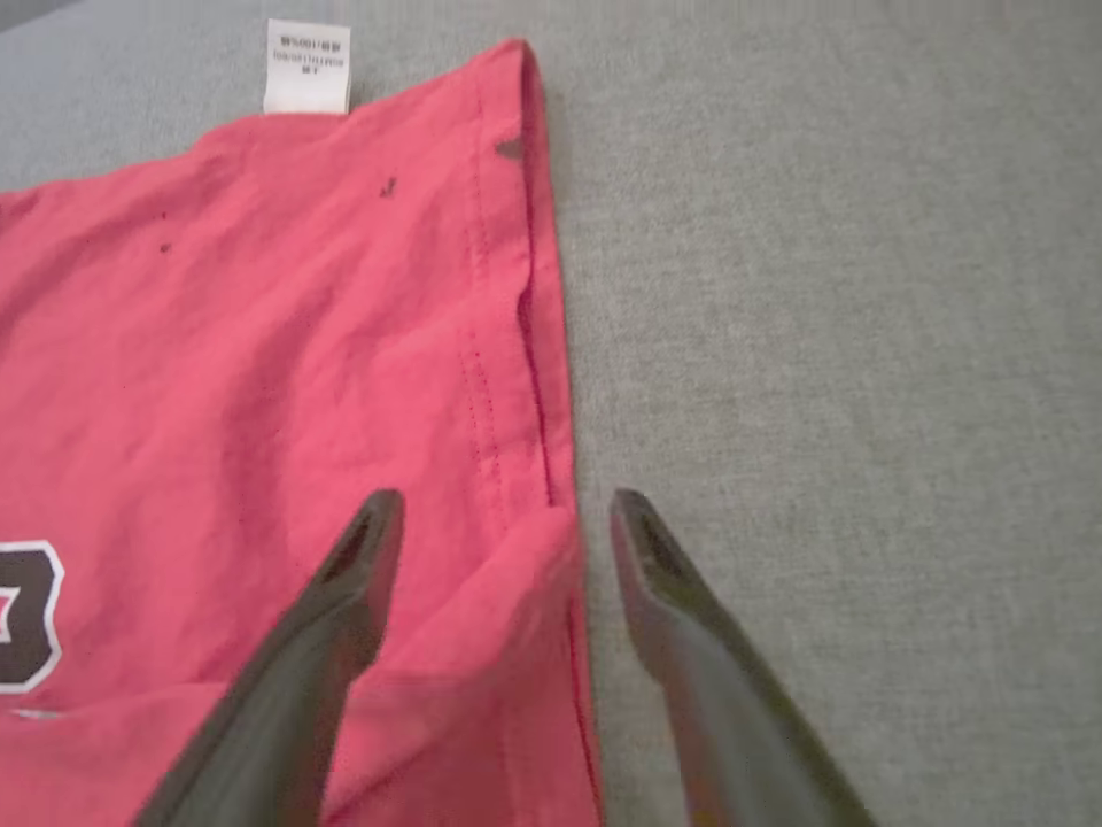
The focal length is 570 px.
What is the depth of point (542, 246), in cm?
15.7
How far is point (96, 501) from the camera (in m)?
0.16
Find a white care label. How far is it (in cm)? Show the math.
Position in the image: (309, 66)
Edge pixels: (267, 65), (350, 70)
Apparent span = √((350 − 267)² + (70 − 65)²) = 83 px
Physical span ≈ 2.6 cm
Distance = focal length × physical span ÷ apparent span = 570 × 2.6 ÷ 83 = 17.9 cm
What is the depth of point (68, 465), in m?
0.16
